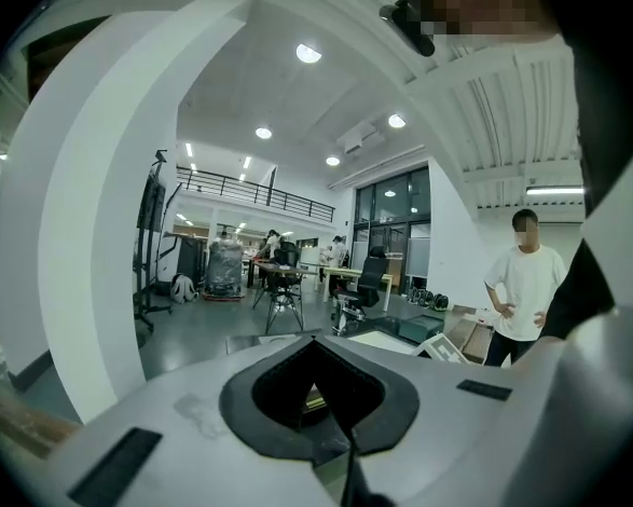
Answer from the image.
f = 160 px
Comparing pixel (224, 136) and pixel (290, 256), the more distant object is pixel (224, 136).
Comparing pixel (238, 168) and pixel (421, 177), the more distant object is pixel (238, 168).
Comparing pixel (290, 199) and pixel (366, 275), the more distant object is pixel (290, 199).
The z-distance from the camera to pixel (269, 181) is 21.1 ft.
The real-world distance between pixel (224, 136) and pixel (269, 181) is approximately 8.1 ft.
